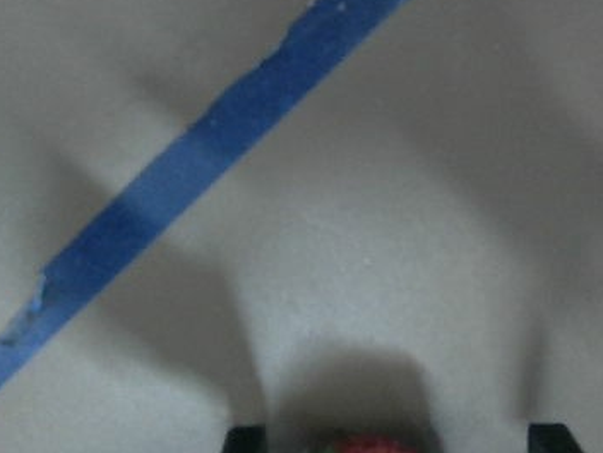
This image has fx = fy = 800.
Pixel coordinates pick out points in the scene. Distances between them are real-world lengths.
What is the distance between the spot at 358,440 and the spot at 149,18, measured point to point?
83 mm
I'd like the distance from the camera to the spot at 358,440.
149 mm
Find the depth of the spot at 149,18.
121 mm
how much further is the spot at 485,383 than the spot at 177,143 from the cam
25 mm
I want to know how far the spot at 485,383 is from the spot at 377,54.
69 mm
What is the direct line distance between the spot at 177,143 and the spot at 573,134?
67 mm
